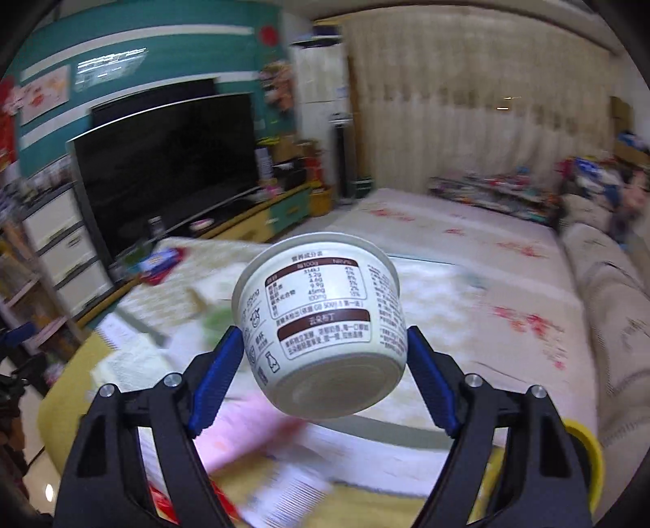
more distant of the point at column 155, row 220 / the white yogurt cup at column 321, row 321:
The point at column 155, row 220.
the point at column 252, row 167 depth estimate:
1.89 meters.
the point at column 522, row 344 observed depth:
0.74 meters.
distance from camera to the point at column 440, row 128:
2.09 meters.
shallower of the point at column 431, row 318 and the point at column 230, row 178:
The point at column 431, row 318.
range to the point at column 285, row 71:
1.83 meters.
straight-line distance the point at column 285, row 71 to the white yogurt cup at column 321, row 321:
2.59 meters.
